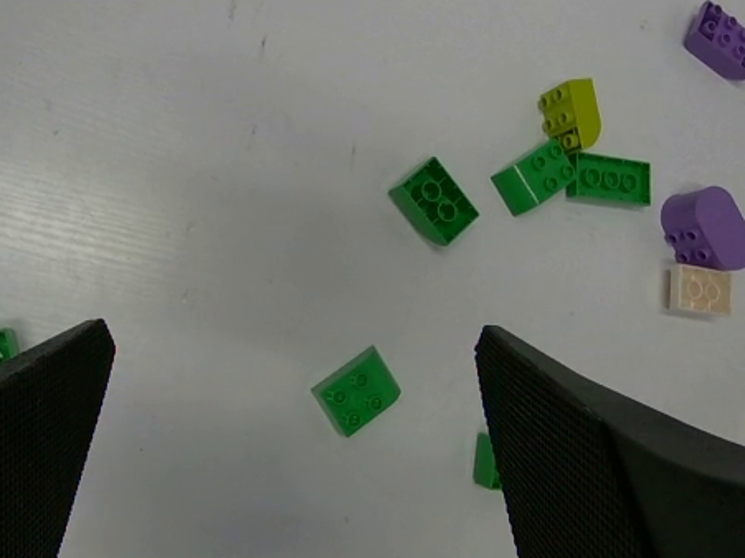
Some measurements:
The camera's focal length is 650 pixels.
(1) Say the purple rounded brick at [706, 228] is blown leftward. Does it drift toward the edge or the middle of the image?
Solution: the middle
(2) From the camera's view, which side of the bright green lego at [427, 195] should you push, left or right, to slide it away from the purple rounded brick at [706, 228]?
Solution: right
